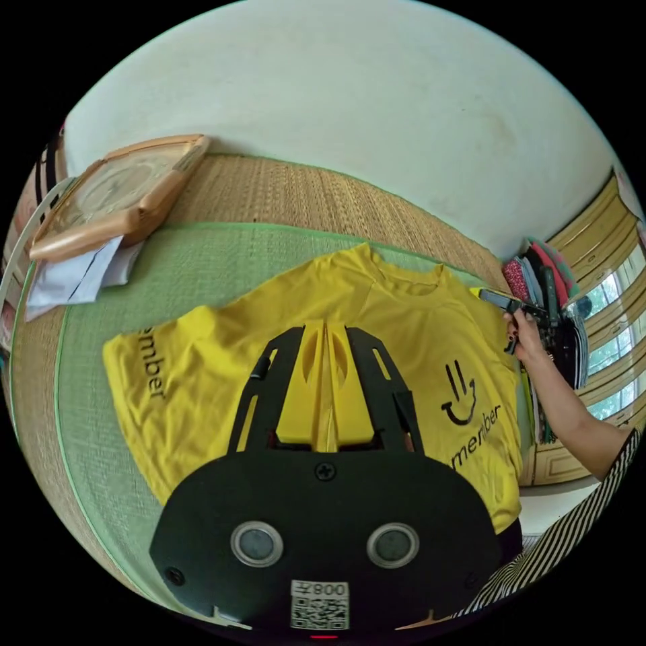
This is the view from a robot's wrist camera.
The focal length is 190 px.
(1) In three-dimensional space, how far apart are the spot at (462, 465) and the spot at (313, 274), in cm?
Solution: 32.1 cm
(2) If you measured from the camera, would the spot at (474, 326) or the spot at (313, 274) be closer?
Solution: The spot at (313, 274)
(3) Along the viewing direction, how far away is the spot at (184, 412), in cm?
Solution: 11.1 cm
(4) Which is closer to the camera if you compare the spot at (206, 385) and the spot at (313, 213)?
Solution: The spot at (206, 385)
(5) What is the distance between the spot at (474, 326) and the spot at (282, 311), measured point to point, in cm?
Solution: 33.6 cm
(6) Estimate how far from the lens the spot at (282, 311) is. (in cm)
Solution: 16.9 cm
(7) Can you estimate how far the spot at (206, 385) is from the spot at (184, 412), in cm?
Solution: 3.0 cm
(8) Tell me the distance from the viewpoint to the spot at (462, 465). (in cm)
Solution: 17.8 cm
